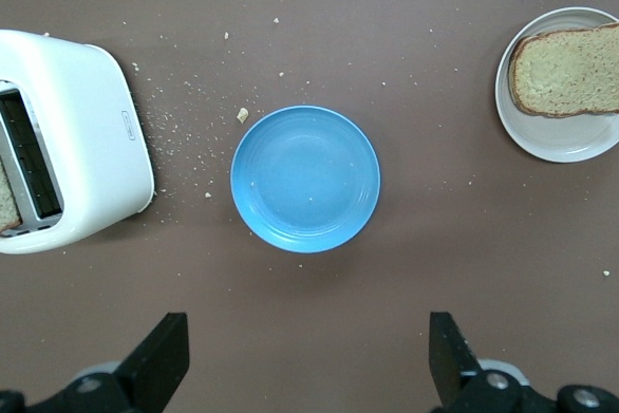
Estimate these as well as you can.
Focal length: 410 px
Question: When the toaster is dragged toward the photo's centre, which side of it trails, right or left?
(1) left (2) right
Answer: 1

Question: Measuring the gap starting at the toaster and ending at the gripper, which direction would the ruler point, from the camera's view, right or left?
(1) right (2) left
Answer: 1

